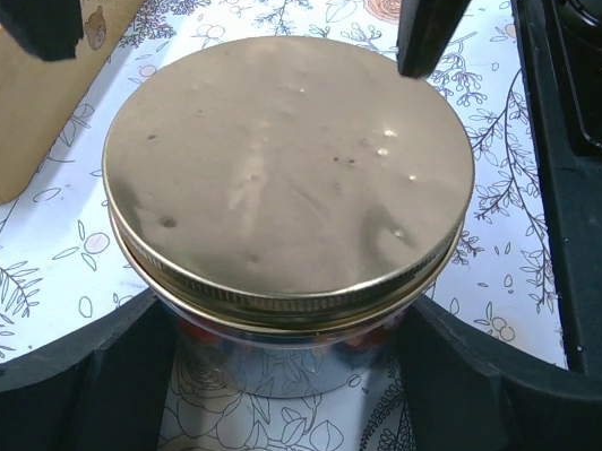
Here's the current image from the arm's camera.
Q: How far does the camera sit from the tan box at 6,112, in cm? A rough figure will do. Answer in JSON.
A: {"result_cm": 16}
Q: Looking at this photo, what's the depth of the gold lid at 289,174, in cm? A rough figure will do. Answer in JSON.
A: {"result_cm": 9}
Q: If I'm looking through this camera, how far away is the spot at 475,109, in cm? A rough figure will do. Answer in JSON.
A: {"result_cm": 21}
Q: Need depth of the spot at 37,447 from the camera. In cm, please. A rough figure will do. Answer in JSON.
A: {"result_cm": 6}
